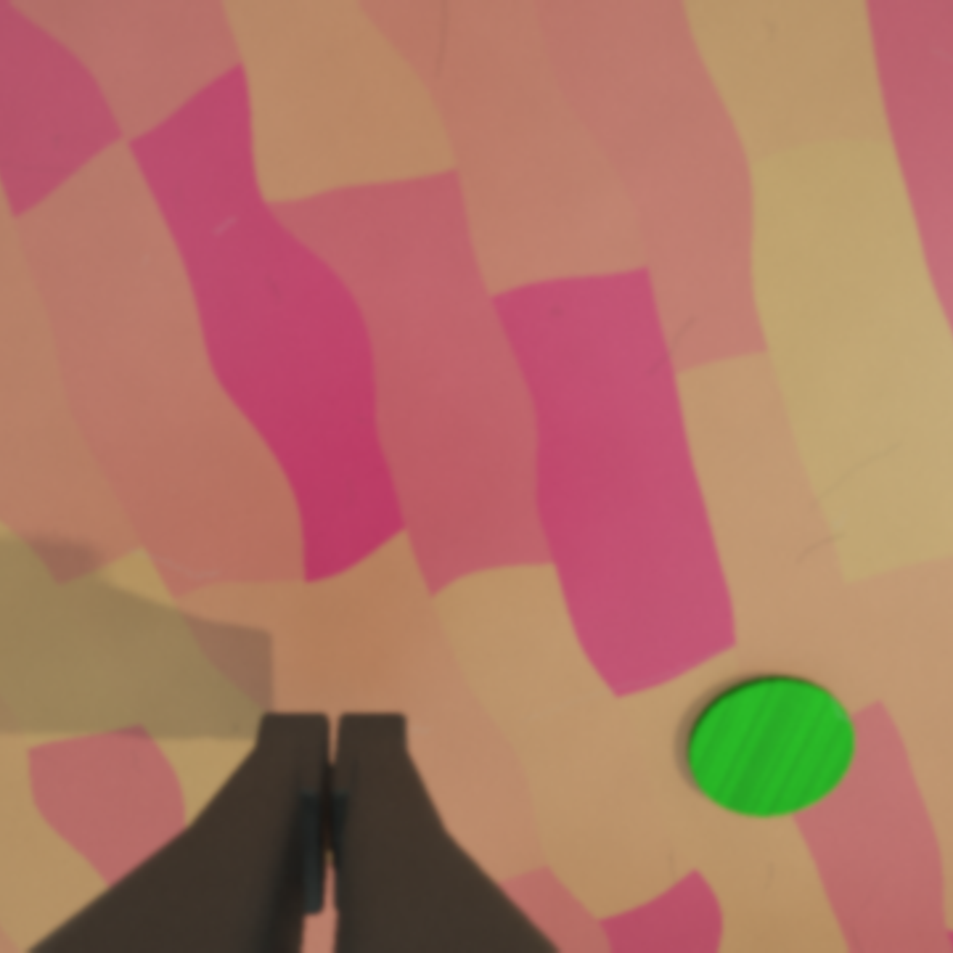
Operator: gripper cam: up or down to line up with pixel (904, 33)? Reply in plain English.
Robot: In image space, the end effector points at pixel (904, 33) after moving up.
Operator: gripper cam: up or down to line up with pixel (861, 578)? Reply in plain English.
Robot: In image space, the end effector points at pixel (861, 578) after moving up.
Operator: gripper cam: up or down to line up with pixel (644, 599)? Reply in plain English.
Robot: In image space, the end effector points at pixel (644, 599) after moving up.
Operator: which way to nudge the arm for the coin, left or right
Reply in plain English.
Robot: Relative to the gripper, the coin is on the right.
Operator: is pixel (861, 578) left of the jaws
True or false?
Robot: false
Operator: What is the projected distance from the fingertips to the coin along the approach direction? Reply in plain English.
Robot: For the fingertips to be even with the coin, the arm must advance 1.4 cm.
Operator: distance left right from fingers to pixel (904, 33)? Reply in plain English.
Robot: In the left-right direction, pixel (904, 33) is displaced from the claw by 7.1 cm to the right.
